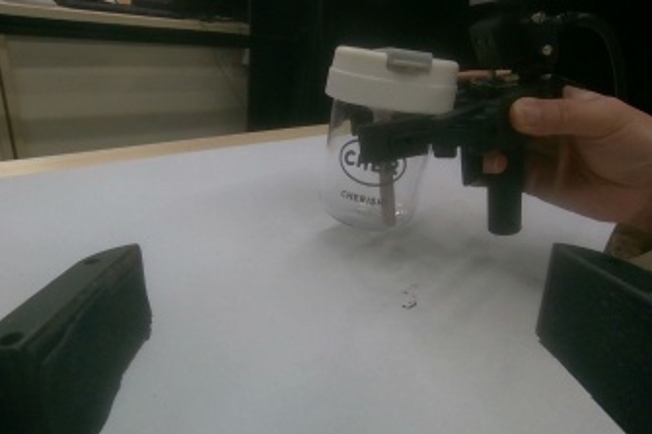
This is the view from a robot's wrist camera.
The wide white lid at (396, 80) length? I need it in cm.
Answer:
7.7 cm.
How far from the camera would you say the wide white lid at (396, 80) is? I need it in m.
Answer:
0.242 m.
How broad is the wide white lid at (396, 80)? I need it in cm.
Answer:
3.3 cm.
